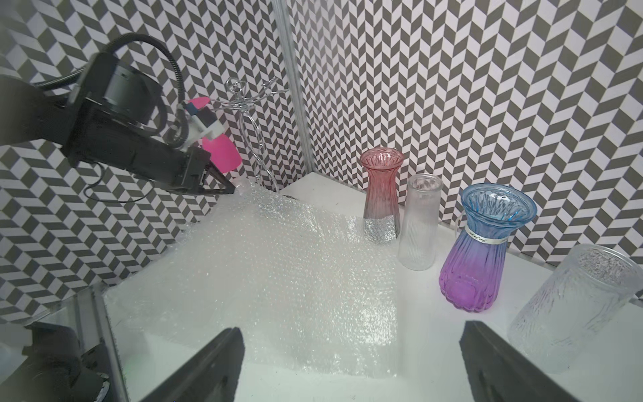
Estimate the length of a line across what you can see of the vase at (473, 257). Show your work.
Real span ~ 21.5 cm
Opposite edges: (452, 303), (507, 186)
Apparent span = sqrt((507 - 452)**2 + (303 - 186)**2) = 129 px
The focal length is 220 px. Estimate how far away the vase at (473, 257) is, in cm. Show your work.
Depth = focal length * real span / apparent span = 220 * 21.5 / 129 = 36.7 cm
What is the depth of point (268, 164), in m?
0.839
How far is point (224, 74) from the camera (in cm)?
64.3
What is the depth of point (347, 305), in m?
0.462
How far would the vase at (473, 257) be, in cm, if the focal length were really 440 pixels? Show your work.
Depth = focal length * real span / apparent span = 440 * 21.5 / 129 = 73.3 cm
